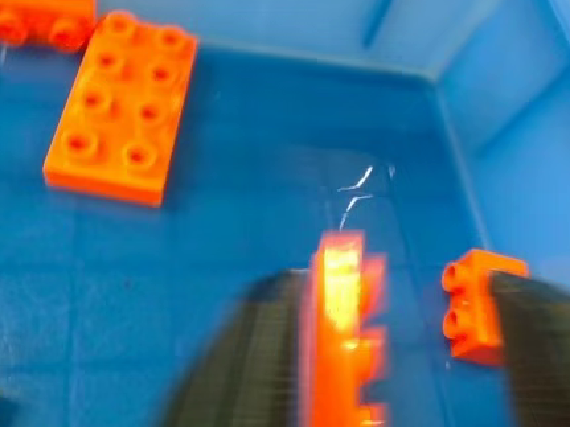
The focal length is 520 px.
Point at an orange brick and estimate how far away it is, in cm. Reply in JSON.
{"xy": [113, 144], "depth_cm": 15.9}
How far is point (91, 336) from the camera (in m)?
0.14
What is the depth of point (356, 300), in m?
0.12
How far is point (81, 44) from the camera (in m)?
0.18
